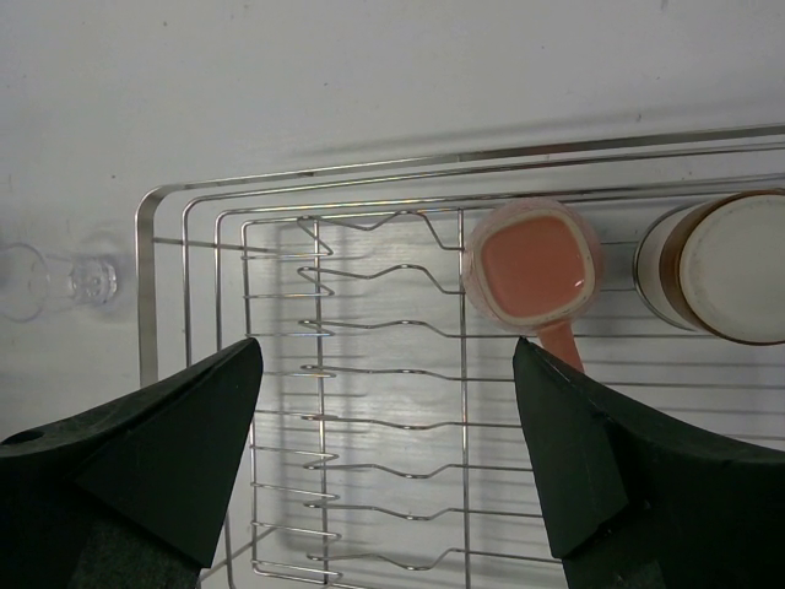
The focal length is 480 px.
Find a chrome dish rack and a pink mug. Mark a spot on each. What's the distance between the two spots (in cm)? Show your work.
Chrome dish rack: at (388, 477), depth ≈ 37.4 cm
Pink mug: at (532, 257), depth ≈ 21.4 cm
Gap across the image ≈ 17.5 cm
Depth gap = 37.4 − 21.4 = 16.0 cm
Distance = √(gap across the image² + depth gap²) = √(17.5² + 16.0²) = 23.7 cm
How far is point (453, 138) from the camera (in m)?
0.354
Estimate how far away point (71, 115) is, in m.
0.451
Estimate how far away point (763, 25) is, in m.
0.300
